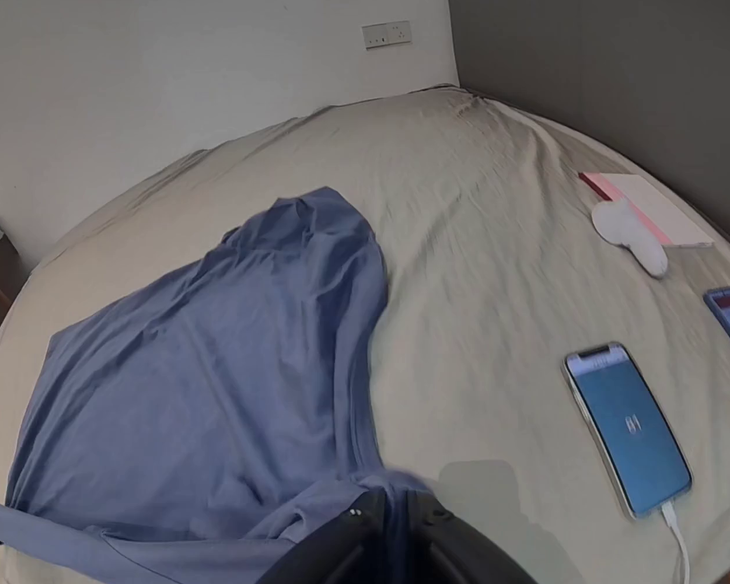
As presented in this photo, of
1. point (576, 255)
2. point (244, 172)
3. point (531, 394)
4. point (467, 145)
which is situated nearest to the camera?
point (531, 394)

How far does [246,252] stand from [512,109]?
0.818m

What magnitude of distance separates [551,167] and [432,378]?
46.8 centimetres

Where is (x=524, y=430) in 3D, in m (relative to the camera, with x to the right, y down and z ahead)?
(0.118, 0.100, 0.211)

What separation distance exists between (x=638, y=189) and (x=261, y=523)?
26.35 inches

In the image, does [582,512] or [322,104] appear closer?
[582,512]

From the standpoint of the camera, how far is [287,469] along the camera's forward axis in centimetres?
22.4

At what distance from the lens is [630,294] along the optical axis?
0.912 ft

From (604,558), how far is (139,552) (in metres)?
0.333

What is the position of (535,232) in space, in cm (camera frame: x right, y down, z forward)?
(20.8, -8.1, 37.7)

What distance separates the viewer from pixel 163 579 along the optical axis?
144 mm

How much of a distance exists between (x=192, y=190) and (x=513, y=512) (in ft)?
3.118

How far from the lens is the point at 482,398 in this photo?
239 millimetres

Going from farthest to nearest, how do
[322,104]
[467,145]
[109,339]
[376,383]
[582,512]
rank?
[322,104] → [467,145] → [109,339] → [376,383] → [582,512]

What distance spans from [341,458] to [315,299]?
0.155 meters

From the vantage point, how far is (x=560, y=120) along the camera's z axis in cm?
65.8

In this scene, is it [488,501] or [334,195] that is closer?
[488,501]

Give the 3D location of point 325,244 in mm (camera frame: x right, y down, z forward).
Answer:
(-46, -56, 385)

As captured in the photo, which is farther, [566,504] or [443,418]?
[443,418]

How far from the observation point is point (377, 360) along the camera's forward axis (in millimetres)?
285

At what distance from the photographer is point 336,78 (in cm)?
111.6

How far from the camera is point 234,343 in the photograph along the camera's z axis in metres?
0.339

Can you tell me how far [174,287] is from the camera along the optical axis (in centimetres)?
44.6
